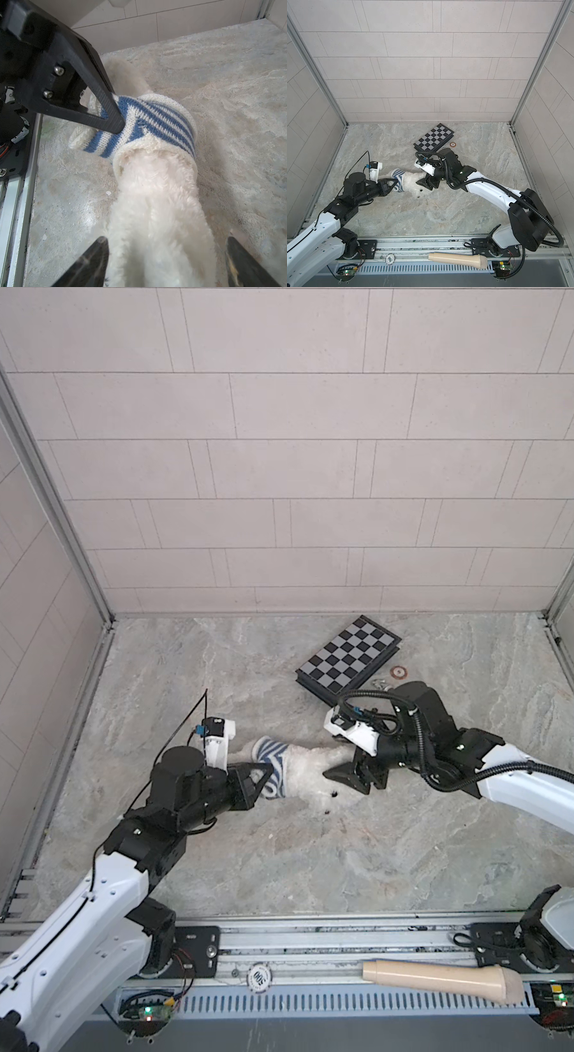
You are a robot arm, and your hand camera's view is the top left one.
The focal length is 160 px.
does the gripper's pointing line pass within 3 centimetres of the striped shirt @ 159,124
no
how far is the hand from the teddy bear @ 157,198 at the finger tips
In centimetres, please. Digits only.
3.4
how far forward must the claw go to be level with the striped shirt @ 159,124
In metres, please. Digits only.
0.077
